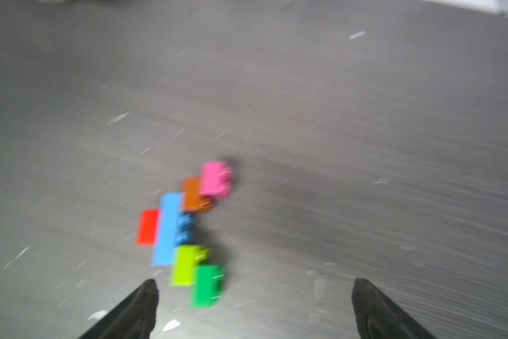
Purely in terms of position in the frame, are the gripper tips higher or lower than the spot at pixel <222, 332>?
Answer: higher
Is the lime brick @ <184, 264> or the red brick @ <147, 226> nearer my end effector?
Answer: the lime brick
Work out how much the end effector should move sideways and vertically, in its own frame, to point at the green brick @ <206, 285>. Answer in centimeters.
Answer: left 5.2 cm / down 7.3 cm
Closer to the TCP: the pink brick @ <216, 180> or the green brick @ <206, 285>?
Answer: the green brick
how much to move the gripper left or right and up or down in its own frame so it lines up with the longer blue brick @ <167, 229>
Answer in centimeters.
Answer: left 9.2 cm / down 4.2 cm
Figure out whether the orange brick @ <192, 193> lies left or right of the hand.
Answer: left
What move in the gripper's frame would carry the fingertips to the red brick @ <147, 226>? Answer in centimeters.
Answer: left 11.6 cm / down 4.3 cm / forward 9.2 cm
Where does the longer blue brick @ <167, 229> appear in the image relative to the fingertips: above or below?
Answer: above
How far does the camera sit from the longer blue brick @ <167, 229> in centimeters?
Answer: 19.1 cm
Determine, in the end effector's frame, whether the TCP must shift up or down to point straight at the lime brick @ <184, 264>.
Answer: down
